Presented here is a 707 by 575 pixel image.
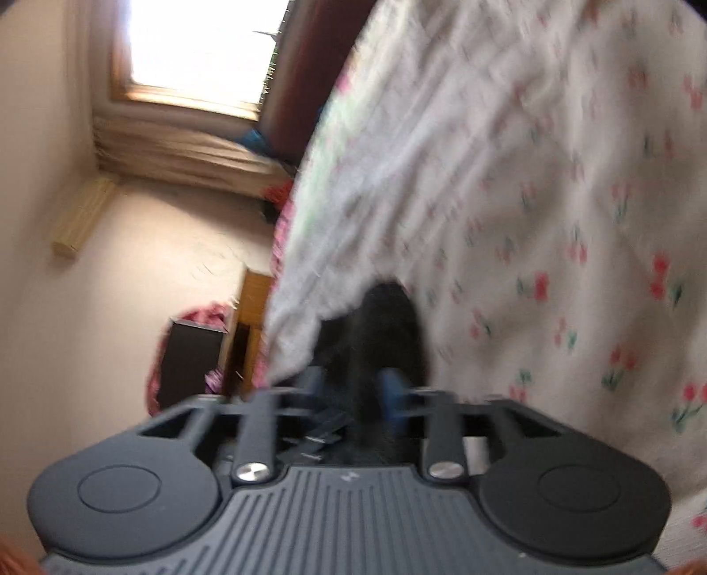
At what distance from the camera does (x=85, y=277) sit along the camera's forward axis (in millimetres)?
1906

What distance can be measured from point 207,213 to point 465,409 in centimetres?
284.0

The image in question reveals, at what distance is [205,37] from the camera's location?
1.67 metres

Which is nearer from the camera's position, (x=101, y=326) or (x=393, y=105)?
(x=393, y=105)

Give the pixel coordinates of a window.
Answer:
(199, 44)

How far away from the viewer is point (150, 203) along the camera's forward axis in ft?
7.87

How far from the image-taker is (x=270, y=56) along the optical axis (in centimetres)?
178.3

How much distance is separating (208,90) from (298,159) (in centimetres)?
98.0

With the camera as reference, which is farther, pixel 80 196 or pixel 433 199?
pixel 80 196

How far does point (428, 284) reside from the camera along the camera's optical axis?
0.695 feet

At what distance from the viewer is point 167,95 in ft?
6.54

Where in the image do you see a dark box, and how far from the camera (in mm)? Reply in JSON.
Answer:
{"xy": [190, 362], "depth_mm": 1830}

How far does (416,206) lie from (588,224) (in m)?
0.17

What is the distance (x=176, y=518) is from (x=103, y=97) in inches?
124.12

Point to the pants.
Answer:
(384, 319)

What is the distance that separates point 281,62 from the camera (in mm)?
1769

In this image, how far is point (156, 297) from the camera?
6.785 ft

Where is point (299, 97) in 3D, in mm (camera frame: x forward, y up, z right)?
(1891, 1331, -320)

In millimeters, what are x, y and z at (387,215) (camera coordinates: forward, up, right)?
(315, 81, 39)

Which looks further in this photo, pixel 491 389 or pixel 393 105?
pixel 393 105
